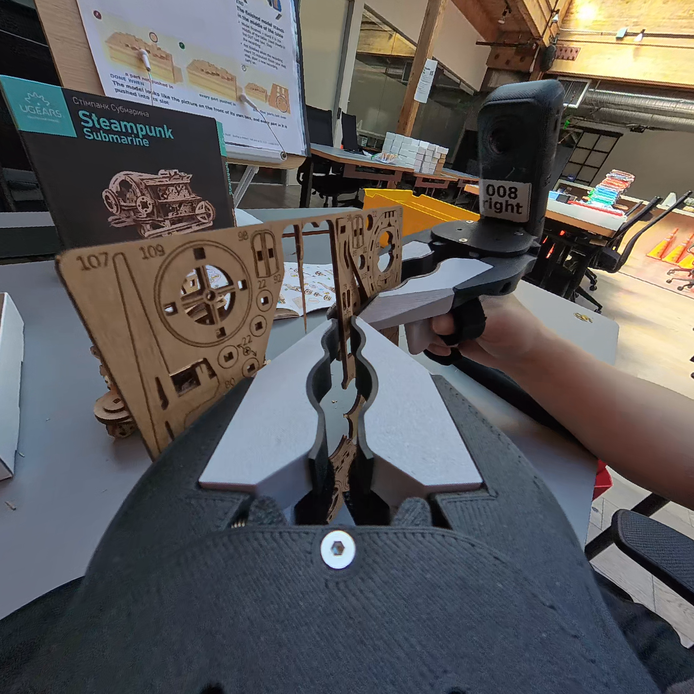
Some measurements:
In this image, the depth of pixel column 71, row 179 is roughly 29.7cm.
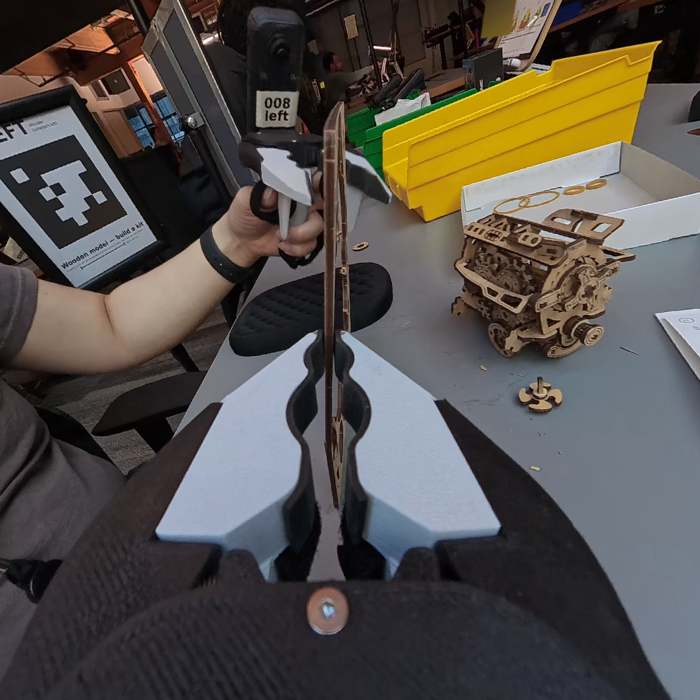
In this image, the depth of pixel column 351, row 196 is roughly 30.2cm.
